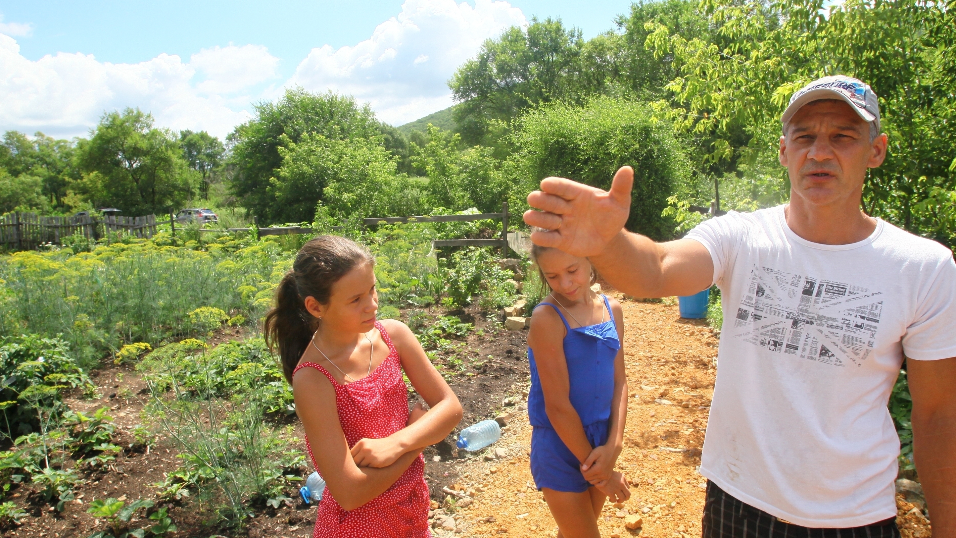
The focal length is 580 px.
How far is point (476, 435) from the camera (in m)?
4.38
